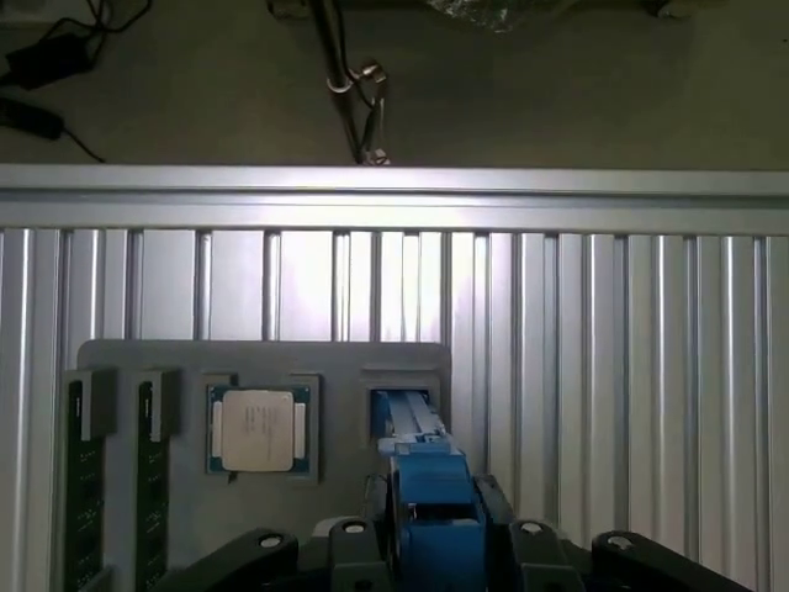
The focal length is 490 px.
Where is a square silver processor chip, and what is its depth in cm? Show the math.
Position in the image: (250, 419)
Edge pixels: (212, 431), (294, 431)
Apparent span = 294 - 212 = 82 px
True span ≈ 4.4 cm
Distance = focal length × true span / apparent span = 490 × 4.4 / 82 = 26.3 cm
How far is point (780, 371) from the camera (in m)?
0.276
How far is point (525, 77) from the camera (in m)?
1.116
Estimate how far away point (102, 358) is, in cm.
26.7
